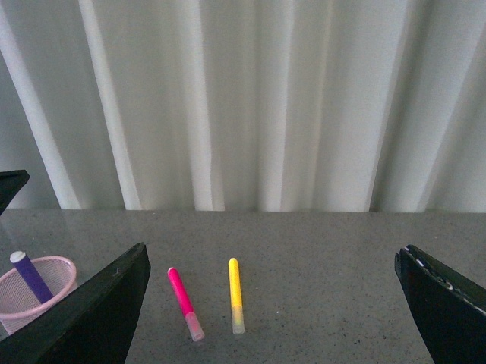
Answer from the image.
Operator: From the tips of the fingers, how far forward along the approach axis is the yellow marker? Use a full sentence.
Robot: The remaining forward travel before the fingers are even with the yellow marker is 9.0in.
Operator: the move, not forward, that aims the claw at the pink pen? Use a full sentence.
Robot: The planar move that aligns the end effector with the pink pen is 3.5in left and 11.2in down.
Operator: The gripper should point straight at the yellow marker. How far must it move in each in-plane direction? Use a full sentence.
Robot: To aim the arm at the yellow marker, jog it 0.8in left and 11.0in down.
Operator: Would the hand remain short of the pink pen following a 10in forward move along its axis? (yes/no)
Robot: no
